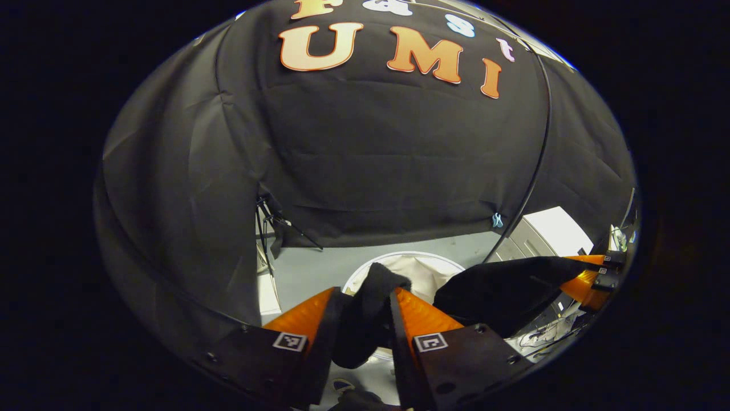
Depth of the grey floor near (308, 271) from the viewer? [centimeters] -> Close to 87.3 centimeters.
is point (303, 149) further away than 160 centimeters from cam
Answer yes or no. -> no
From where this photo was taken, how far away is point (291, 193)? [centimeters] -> Somewhere near 82.4 centimeters.
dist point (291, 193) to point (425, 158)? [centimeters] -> ~64.8 centimeters
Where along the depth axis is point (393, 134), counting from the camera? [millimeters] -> Roughly 677 millimeters from the viewpoint.
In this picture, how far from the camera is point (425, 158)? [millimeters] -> Depth: 751 millimeters.
